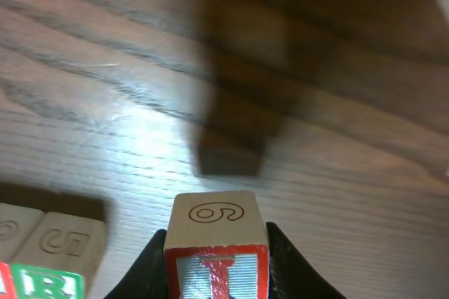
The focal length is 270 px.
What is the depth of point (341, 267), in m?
0.15
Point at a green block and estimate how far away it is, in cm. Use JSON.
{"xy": [44, 285], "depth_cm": 12.0}
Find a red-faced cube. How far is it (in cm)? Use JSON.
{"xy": [216, 240], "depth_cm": 8.5}
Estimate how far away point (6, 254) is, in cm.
11.5
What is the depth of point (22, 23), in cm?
9.2
